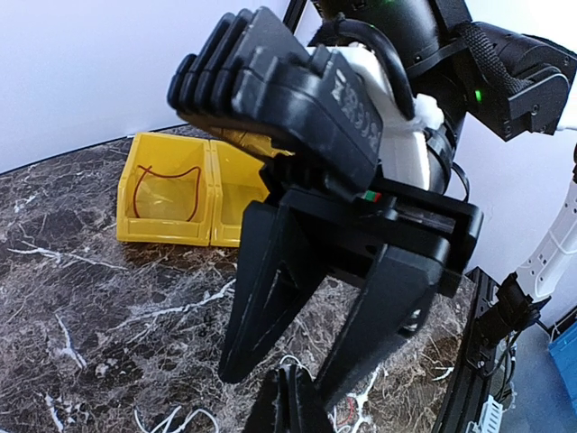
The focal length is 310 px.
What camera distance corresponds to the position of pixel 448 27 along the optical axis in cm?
11.7

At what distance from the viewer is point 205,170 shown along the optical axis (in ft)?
1.35

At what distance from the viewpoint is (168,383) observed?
26.5 centimetres

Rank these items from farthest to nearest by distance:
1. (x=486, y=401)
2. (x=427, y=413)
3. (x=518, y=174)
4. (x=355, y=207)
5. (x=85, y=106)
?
(x=518, y=174) → (x=85, y=106) → (x=486, y=401) → (x=427, y=413) → (x=355, y=207)

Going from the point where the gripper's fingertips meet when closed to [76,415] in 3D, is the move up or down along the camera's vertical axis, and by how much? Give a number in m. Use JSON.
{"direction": "down", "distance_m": 0.129}

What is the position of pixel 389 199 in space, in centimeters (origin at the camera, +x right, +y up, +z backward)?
(4.1, 0.7, -11.1)

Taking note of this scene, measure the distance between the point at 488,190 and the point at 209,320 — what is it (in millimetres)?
611

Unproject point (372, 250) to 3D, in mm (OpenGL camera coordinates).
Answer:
(34, -12, -112)

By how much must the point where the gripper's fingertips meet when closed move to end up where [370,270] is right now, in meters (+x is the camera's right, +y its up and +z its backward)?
(0.028, 0.036, -0.009)

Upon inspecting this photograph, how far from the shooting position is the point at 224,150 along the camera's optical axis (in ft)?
1.60

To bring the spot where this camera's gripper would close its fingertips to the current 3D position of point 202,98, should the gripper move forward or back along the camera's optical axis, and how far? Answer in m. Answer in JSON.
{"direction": "back", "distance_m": 0.036}

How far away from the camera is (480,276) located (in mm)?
606

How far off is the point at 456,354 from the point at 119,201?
0.54 m

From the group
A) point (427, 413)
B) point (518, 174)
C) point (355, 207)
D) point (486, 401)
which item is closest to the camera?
point (355, 207)

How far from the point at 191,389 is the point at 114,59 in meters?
0.53

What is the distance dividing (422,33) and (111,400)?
36.1 cm

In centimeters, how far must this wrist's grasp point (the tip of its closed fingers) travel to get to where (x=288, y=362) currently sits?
26.3

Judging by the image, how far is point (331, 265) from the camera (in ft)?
0.46

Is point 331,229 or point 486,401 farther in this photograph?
point 486,401

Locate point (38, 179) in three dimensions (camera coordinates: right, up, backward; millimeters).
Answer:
(-386, 62, -385)

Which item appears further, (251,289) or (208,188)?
(208,188)

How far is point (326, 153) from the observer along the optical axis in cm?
6.7

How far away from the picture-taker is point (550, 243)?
0.33m

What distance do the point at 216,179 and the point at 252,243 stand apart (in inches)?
11.57

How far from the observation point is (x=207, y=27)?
555 millimetres

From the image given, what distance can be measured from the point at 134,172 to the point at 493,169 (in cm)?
67.7

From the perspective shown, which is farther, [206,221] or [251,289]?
[206,221]
